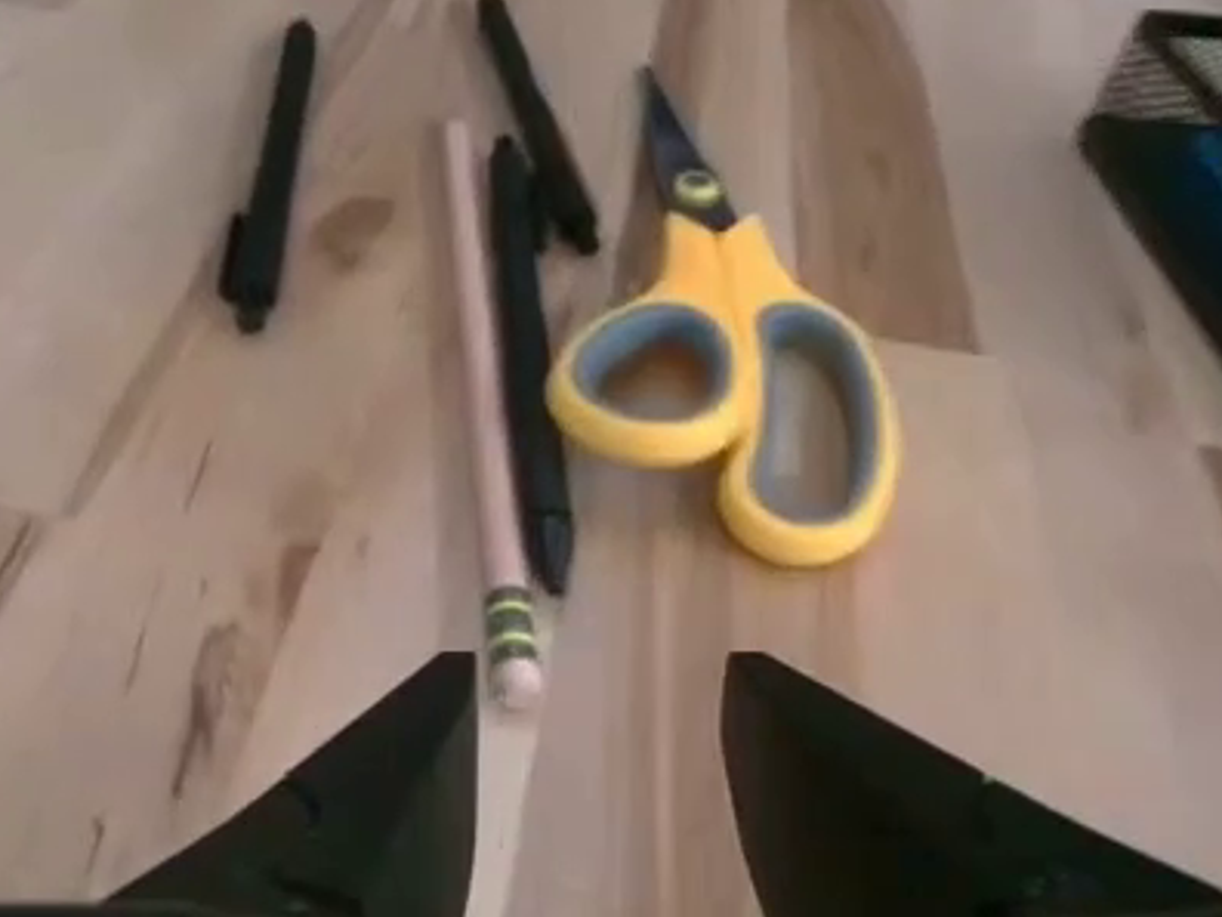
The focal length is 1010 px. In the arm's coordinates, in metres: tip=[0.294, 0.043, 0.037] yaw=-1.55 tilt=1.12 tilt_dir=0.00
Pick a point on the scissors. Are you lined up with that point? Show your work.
Scissors: at (726, 310)
Where the gripper would land if it went straight down: (576, 871)
Offset right in the image ≈ 0.034 m
Offset up in the image ≈ 0.115 m
Image right, in the arm's axes = (cos(yaw), sin(yaw)) = (cos(-1.55), sin(-1.55)) = (0.021, -1.000)
Image up, in the arm's axes = (-sin(yaw), cos(yaw)) = (1.000, 0.021)
Move = offset right × image right + offset up × image up = 0.034 × (0.021, -1.000) + 0.115 × (1.000, 0.021) = (0.116, -0.032) m
Goal = tip + move = (0.294, 0.043) + (0.116, -0.032) = (0.410, 0.011) m
Distance to move = √(0.116² + (-0.032)²) = 0.120 m
Lined up (within 0.02 m)? 0.120 ≥ 0.02, so no
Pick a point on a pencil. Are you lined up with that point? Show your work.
Pencil: at (507, 603)
Where the gripper would land if it went straight down: (576, 871)
Offset right in the image ≈ -0.010 m
Offset up in the image ≈ 0.046 m
Image right, in the arm's axes = (cos(yaw), sin(yaw)) = (cos(-1.55), sin(-1.55)) = (0.021, -1.000)
Image up, in the arm's axes = (-sin(yaw), cos(yaw)) = (1.000, 0.021)
Move = offset right × image right + offset up × image up = -0.010 × (0.021, -1.000) + 0.046 × (1.000, 0.021) = (0.046, 0.011) m
Goal = tip + move = (0.294, 0.043) + (0.046, 0.011) = (0.340, 0.054) m
Distance to move = √(0.046² + 0.011²) = 0.047 m
Lined up (within 0.02 m)? 0.047 ≥ 0.02, so no
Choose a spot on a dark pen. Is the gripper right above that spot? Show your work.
Dark pen: at (513, 242)
Where the gripper would land if it went straight down: (576, 871)
Offset right in the image ≈ -0.010 m
Offset up in the image ≈ 0.149 m
Image right, in the arm's axes = (cos(yaw), sin(yaw)) = (cos(-1.55), sin(-1.55)) = (0.021, -1.000)
Image up, in the arm's axes = (-sin(yaw), cos(yaw)) = (1.000, 0.021)
Move = offset right × image right + offset up × image up = -0.010 × (0.021, -1.000) + 0.149 × (1.000, 0.021) = (0.149, 0.013) m
Goal = tip + move = (0.294, 0.043) + (0.149, 0.013) = (0.443, 0.056) m
Distance to move = √(0.149² + 0.013²) = 0.150 m
Lined up (within 0.02 m)? 0.150 ≥ 0.02, so no
